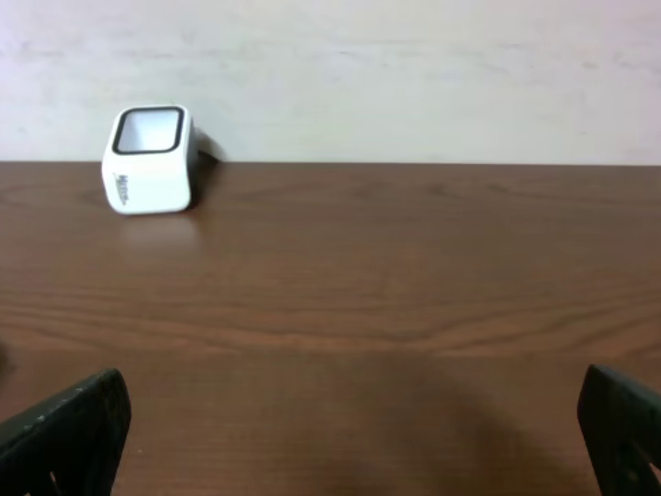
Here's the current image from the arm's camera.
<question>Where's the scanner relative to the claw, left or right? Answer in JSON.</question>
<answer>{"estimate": "left"}</answer>
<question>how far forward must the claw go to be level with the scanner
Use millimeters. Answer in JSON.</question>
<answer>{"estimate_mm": 377}</answer>
